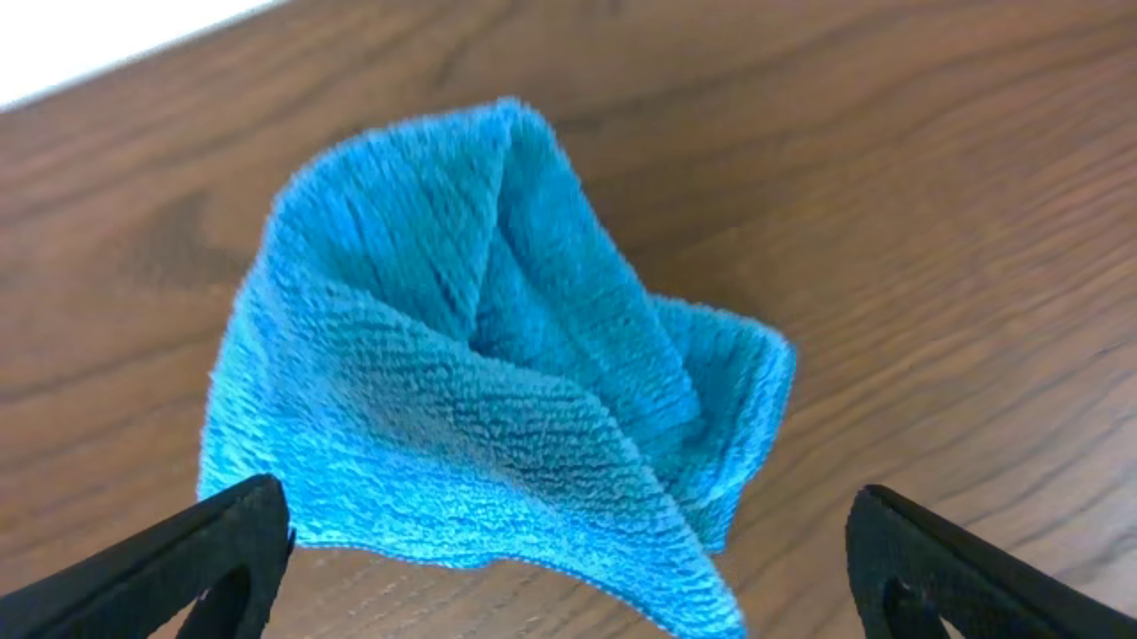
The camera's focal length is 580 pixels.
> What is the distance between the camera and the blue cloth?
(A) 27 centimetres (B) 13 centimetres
(B)
